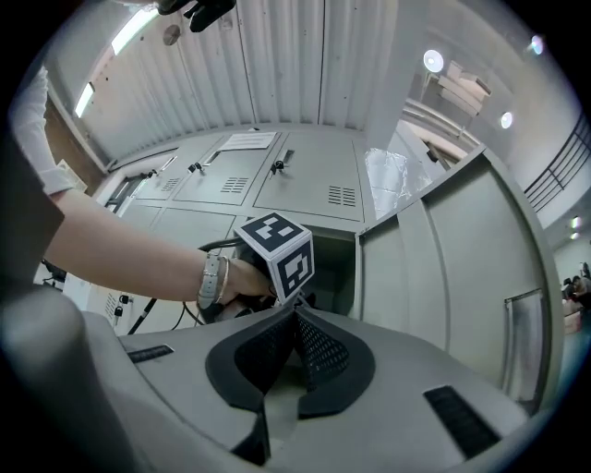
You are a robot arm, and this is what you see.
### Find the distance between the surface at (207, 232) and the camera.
The camera is 11.3 inches from the surface at (207, 232).

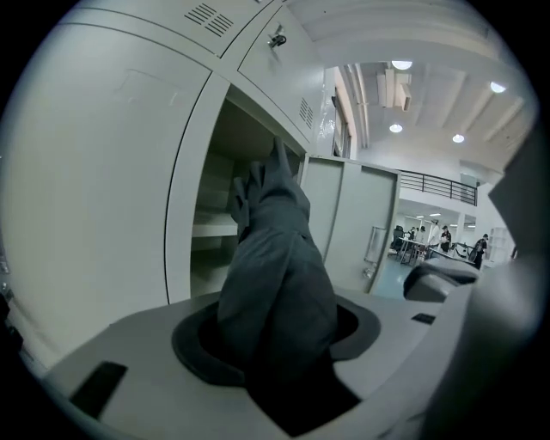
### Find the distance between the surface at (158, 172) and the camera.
The camera is 3.8 inches from the surface at (158, 172).

